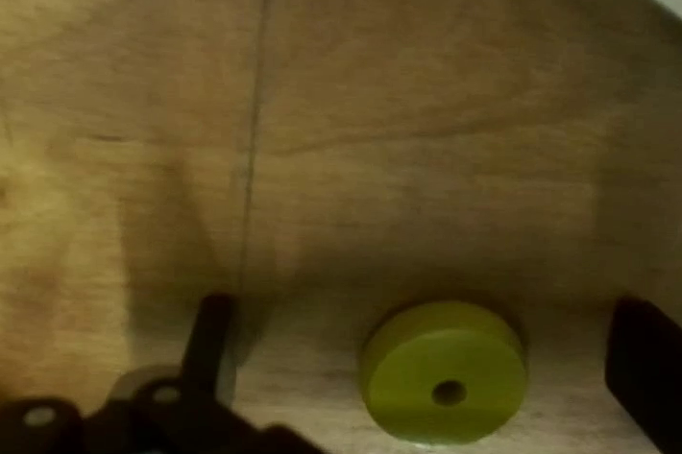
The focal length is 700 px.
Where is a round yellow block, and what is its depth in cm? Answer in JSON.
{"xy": [441, 361], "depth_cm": 15.4}
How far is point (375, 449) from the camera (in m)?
0.179
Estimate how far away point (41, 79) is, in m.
0.130
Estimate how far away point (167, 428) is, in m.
0.106
